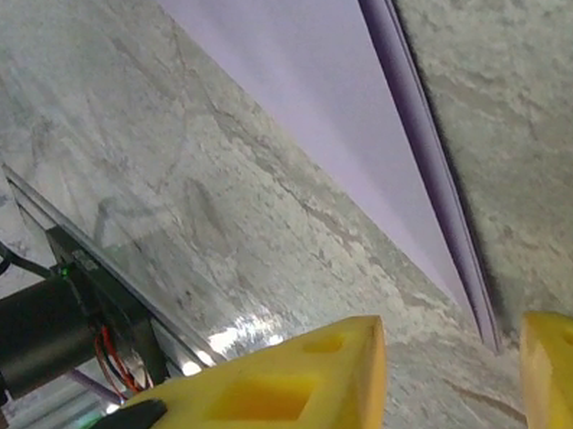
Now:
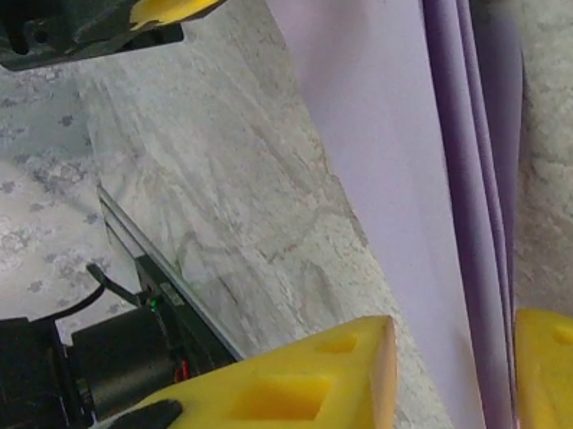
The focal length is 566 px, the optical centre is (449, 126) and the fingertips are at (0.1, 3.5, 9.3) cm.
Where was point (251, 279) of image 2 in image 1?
[146, 218]
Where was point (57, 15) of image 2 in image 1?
out of view
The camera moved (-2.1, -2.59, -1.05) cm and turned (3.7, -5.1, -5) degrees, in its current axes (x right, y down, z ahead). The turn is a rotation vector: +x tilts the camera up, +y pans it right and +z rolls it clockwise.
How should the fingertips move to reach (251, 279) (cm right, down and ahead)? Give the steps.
Match in image 1: (146, 218)
Lens distortion: small
Without the rotation = (146, 218) rotated by (-3.7, 5.1, 5) degrees = (197, 227)
Parallax in x = 197 - 251 = -54 px
Pixels from centre = 197 - 449 = -252 px
Depth = (focal length * move right - pixels from centre * move ahead) / parallax = (566 * (-2.1) - (-252) * (-1.05)) / (-54) = (-1188.6 - 264.6) / (-54) = -1453.2 / (-54) = 26.9 cm
Right of the camera = (x - centre x) * depth / focal length = (251 - 449) * 26.9 / 566 = -9.4 cm
Down from the camera = (y - centre y) * depth / focal length = (279 - 126) * 26.9 / 566 = 7.3 cm
From the fingertips = (right, down, depth) - fingertips = (-9.4, 7.3, 26.9) - (0.1, 3.5, 9.3) = (-9.5, 3.8, 17.6) cm
Would the fingertips close on that exact spot? no
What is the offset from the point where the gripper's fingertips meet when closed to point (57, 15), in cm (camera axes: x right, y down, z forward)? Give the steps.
Match in image 1: out of view, so can't triangulate
Depth ≈ 11.9 cm
Right of the camera ≈ -8.4 cm
Down from the camera ≈ -2.4 cm
From the fingertips = (right, down, depth) - fingertips = (-8.4, -2.4, 11.9) - (0.1, 3.5, 9.3) = (-8.5, -5.9, 2.6) cm
Would the fingertips close on that exact spot? no
